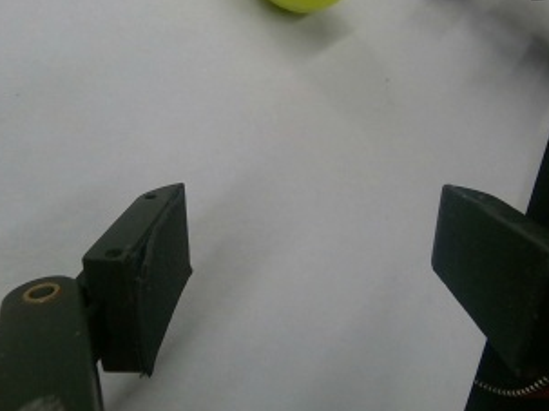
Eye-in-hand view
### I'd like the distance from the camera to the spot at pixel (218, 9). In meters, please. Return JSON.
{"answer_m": 0.209}

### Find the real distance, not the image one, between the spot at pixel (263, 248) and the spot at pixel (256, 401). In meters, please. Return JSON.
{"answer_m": 0.054}

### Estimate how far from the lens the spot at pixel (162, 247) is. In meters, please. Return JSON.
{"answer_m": 0.082}

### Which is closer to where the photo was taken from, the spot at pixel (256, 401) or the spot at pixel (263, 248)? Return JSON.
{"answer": "spot at pixel (256, 401)"}

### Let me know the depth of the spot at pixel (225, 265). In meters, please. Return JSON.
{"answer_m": 0.147}

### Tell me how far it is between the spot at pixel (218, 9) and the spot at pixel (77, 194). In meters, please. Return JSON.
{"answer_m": 0.130}

